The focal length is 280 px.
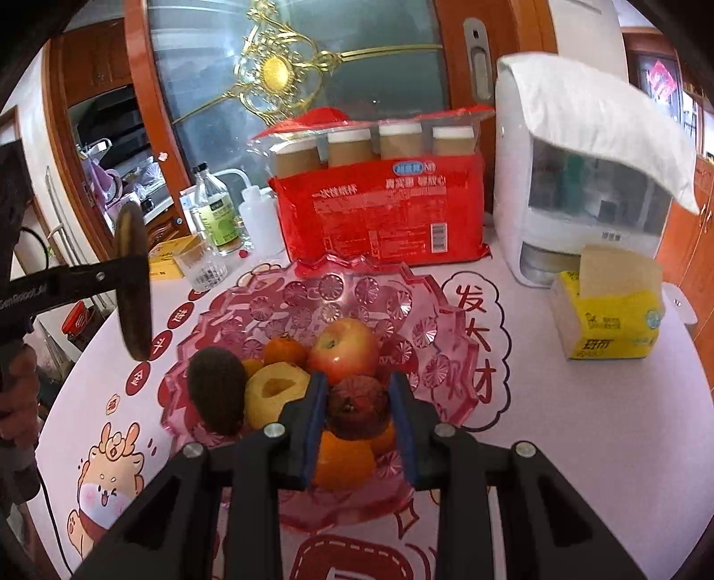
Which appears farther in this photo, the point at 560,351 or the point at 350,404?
the point at 560,351

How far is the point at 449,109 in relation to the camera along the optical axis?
34.0cm

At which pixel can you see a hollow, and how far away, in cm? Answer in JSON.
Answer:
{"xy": [276, 392], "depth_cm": 19.8}

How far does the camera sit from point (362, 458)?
14.1cm

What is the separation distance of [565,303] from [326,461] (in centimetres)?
28.3

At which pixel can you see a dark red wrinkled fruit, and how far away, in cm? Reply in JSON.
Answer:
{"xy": [357, 408], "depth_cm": 10.8}

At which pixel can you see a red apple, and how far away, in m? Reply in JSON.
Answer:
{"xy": [343, 348], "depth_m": 0.221}

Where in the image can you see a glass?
(201, 267)

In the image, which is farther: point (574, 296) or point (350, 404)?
point (574, 296)

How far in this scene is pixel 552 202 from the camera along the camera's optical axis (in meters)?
0.22

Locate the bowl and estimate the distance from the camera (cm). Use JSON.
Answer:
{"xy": [428, 312], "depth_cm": 24.0}

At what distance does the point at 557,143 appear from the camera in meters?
0.15

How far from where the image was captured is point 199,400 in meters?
0.19

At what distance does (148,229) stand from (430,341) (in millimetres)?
1555

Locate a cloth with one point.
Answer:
(587, 111)

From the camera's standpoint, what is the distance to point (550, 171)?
0.666 feet

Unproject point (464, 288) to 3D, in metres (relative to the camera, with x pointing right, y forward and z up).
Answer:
(0.137, 0.332, 0.024)

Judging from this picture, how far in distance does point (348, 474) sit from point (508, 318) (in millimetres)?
249

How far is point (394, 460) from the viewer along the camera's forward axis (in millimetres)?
160

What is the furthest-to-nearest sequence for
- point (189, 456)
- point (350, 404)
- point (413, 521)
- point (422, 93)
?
1. point (422, 93)
2. point (413, 521)
3. point (350, 404)
4. point (189, 456)

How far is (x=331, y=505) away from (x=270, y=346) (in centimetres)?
16.3

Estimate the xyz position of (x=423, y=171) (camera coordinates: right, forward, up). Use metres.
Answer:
(0.077, 0.287, 0.161)

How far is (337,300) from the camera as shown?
0.31m
